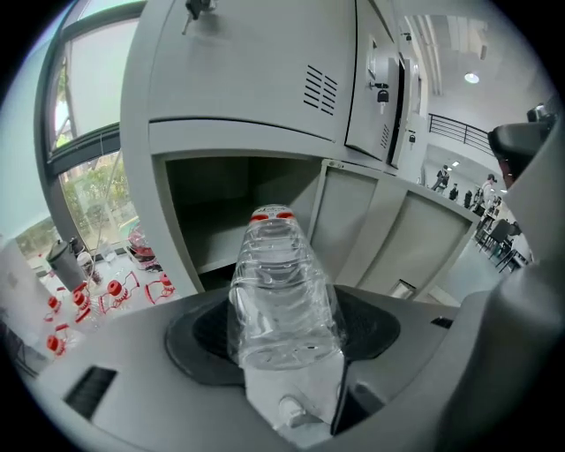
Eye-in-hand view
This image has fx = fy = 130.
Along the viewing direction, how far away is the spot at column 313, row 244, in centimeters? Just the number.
30.6
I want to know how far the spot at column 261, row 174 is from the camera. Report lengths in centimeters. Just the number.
46.4
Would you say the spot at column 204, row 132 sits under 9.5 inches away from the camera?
Yes
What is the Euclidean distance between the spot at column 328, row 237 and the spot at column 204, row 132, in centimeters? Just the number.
26.8
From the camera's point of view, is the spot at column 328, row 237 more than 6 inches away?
Yes
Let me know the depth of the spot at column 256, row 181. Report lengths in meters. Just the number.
0.505
